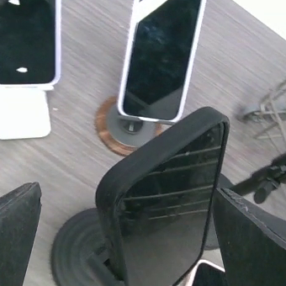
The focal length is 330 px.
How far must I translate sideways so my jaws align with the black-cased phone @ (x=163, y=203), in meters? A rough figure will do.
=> 0.02 m right
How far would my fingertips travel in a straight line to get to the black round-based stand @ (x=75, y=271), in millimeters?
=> 229 mm
